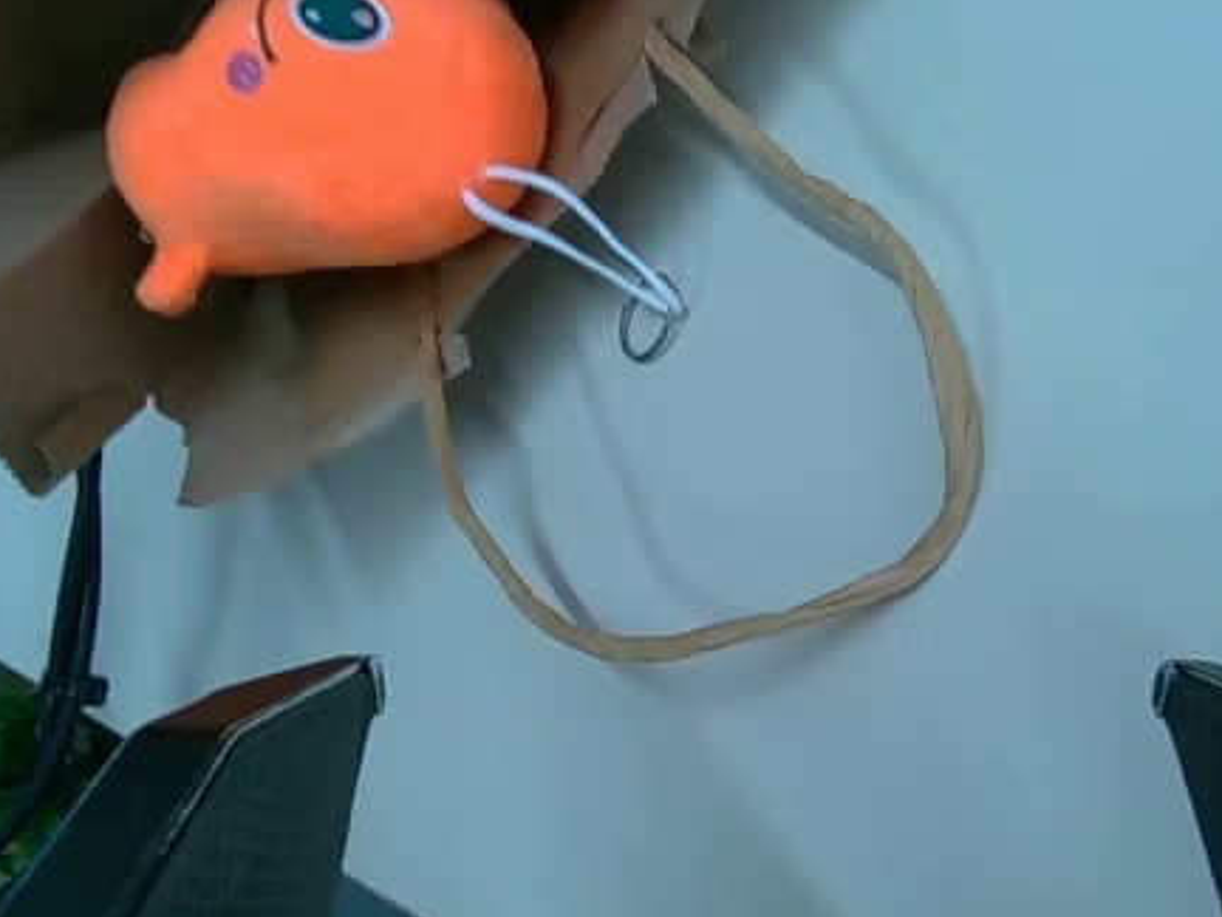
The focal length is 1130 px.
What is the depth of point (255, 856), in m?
0.073
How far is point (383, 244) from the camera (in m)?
0.202
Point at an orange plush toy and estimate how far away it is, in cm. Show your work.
Pixel: (346, 117)
Opposite edges: (109, 138), (529, 47)
Size in pixels = √((529 − 109)² + (138 − 47)²) = 430 px
Physical size ≈ 8.0 cm
Depth = focal length × physical size / size in pixels = 1130 × 8.0 / 430 = 21.0 cm
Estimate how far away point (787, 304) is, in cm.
19.1
